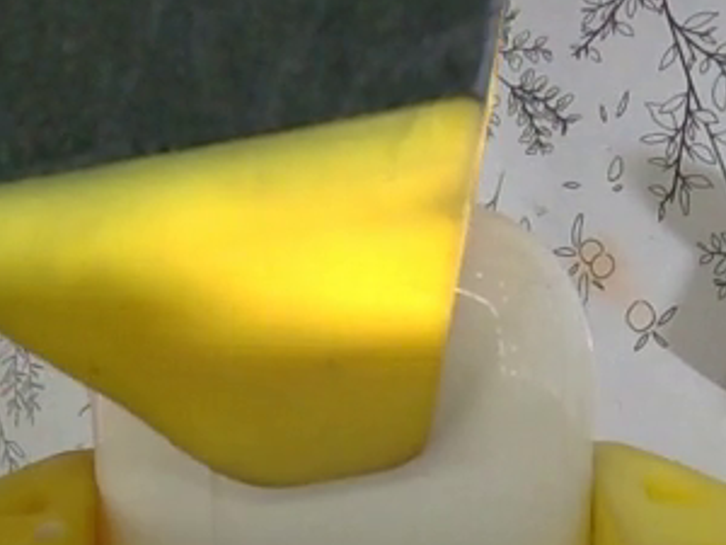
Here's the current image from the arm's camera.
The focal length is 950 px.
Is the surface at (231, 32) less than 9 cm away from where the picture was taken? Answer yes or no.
yes
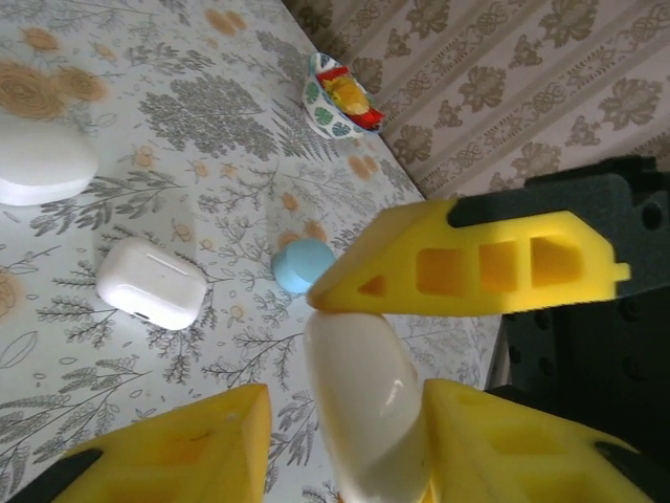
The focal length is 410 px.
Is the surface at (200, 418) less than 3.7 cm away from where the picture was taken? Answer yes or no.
no
